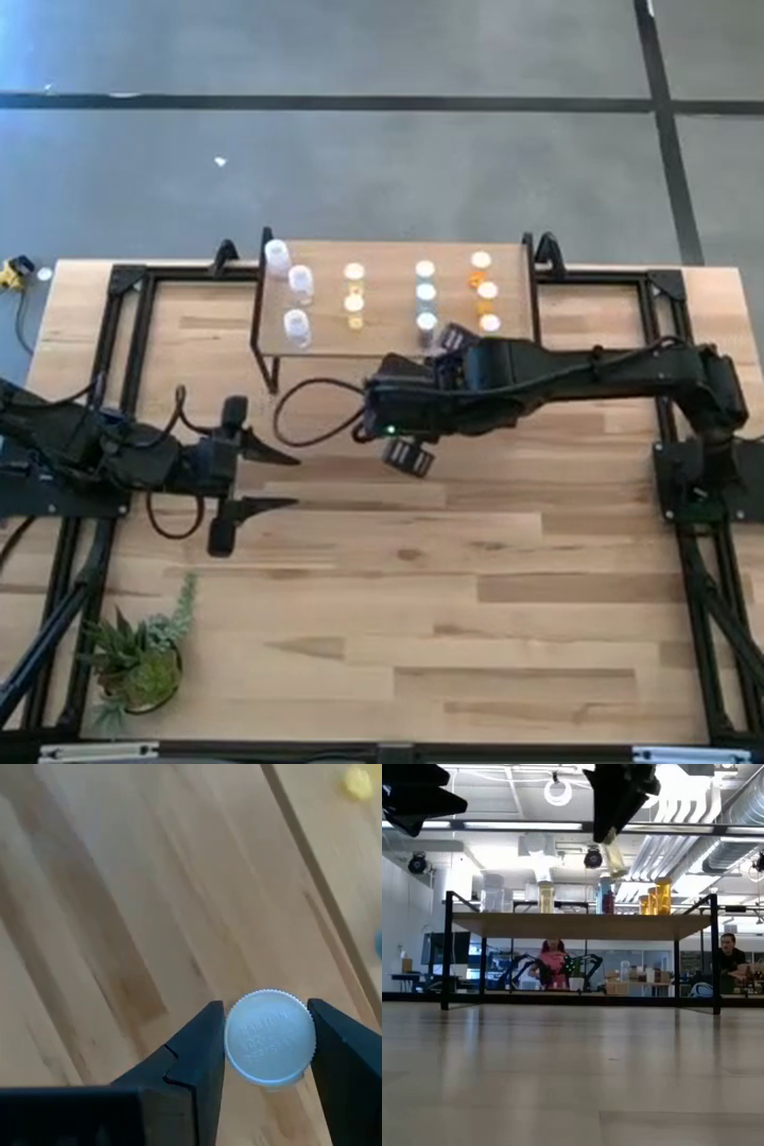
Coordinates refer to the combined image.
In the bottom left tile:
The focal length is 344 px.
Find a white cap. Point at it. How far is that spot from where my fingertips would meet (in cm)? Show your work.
Where the fingertips would meet: at (269, 1013), depth: about 10.9 cm
White cap: at (269, 1035), depth: about 9.4 cm
Ahead = object depth - fingertip depth = 9.4 - 10.9 = -1.5 cm
Right of the fingertips: about -0.1 cm
Down from the fingertips: about 0.4 cm
Straight-line distance = sqrt(ahead^2 + right^2 + down^2) = sqrt((-1.5)^2 + (-0.1)^2 + 0.4^2) = 1.6 cm
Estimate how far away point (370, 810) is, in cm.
21.8
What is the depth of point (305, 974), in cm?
35.6
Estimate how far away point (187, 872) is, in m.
0.329
